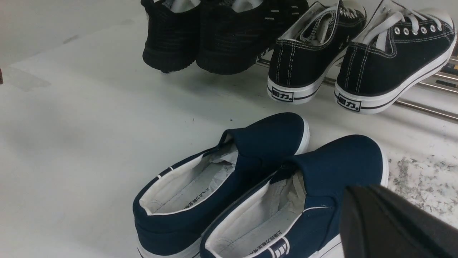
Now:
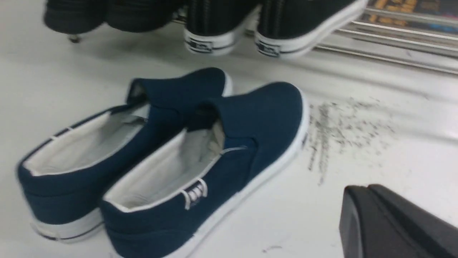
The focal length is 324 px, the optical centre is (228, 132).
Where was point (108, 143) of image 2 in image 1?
[198, 179]
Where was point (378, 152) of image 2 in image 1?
out of view
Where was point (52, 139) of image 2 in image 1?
[158, 177]
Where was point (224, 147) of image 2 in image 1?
[305, 204]
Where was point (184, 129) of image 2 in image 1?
[268, 181]
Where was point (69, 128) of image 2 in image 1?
[171, 168]
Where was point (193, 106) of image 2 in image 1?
[275, 155]
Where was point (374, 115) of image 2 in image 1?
[454, 176]
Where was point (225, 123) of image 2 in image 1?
[307, 181]
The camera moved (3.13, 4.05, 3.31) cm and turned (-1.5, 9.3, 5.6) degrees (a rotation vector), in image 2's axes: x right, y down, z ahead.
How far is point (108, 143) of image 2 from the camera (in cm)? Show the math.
Match in image 1: (198, 179)
Lens distortion: small
With the camera's turn undone = (198, 179) rotated by (1.5, -9.3, -5.6) degrees = (148, 177)
Disparity in x = 148 - 108 = 40 px
Pixels from centre = 148 - 228 = -80 px
Depth = (focal length * move right - pixels from centre * move ahead) / disparity = (324 * 3.13 - (-80) * 3.31) / 40 = (1014.12 - (-264.8)) / 40 = 1278.92 / 40 = 32.0 cm
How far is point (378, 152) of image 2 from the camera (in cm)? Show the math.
Match in image 1: out of view, so can't triangulate
Depth by eye ~ 36.1 cm
